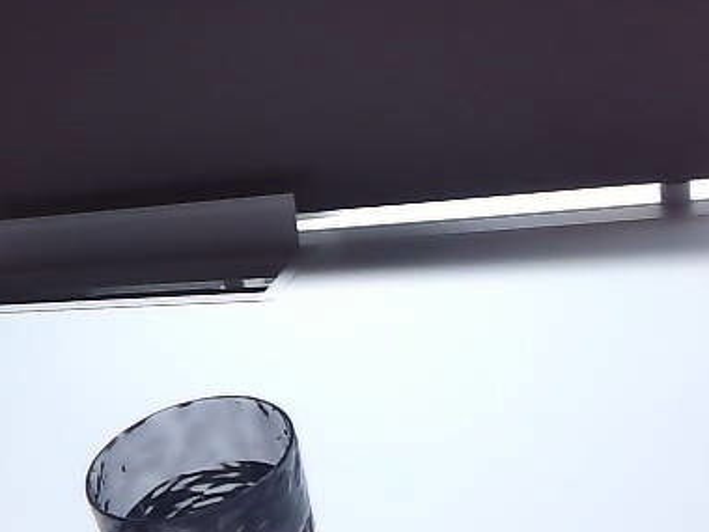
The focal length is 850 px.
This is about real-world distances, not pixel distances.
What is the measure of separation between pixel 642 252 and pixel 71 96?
0.53 meters

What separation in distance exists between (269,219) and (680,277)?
34.7cm

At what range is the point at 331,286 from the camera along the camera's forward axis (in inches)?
26.73

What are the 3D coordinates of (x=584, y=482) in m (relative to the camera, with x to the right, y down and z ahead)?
(0.107, 0.101, 0.405)

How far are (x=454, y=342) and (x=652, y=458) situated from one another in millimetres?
168

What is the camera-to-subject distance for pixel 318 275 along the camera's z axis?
710 mm

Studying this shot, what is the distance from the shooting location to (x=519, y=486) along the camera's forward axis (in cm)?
40.9

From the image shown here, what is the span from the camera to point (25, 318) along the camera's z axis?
735mm

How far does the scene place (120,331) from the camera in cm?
67.0

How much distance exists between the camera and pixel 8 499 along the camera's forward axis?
47.2cm

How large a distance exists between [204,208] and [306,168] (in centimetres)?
10.2

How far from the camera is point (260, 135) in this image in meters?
0.77

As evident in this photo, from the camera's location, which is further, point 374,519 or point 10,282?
point 10,282

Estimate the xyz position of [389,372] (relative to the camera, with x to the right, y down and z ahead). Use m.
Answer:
(0.022, 0.067, 0.535)

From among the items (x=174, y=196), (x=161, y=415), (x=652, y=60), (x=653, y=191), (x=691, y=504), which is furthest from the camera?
(x=174, y=196)

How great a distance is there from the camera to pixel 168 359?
1.990 ft

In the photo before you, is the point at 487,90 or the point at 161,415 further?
the point at 487,90

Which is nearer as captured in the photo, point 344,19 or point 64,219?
point 344,19

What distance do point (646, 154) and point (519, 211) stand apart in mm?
121

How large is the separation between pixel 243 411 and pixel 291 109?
46.1cm

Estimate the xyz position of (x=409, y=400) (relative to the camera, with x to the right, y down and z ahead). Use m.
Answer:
(0.032, 0.079, 0.499)

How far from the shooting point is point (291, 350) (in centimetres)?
58.6

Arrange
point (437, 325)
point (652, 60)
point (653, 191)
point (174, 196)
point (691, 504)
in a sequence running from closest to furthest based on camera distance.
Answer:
point (691, 504), point (437, 325), point (652, 60), point (653, 191), point (174, 196)
